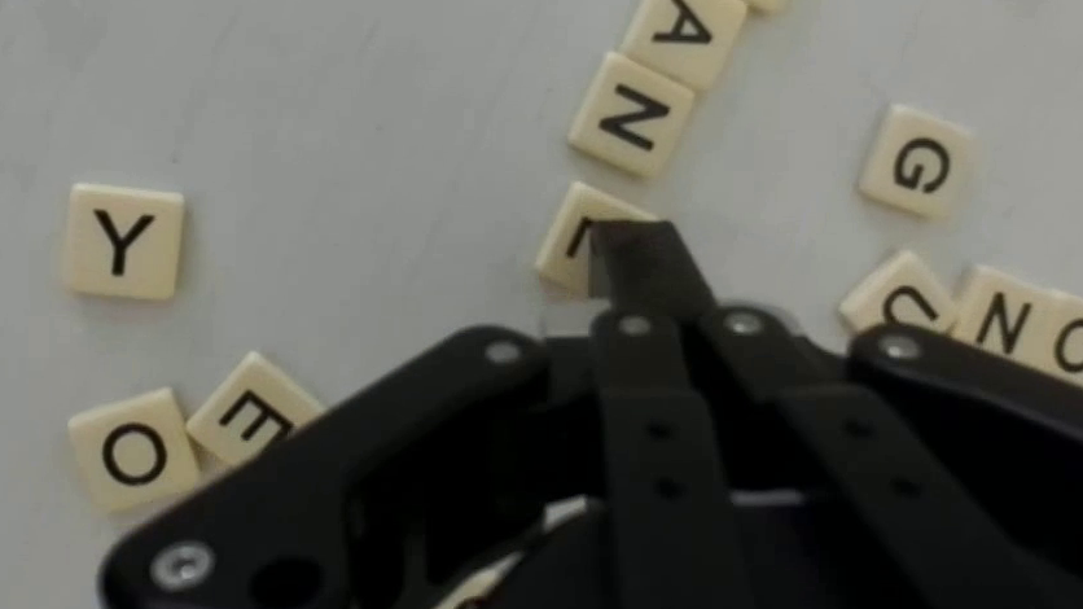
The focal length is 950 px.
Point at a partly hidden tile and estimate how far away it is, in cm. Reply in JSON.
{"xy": [132, 450], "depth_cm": 16.7}
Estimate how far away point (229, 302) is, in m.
0.171
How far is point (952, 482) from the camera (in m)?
0.090
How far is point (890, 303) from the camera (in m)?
0.193
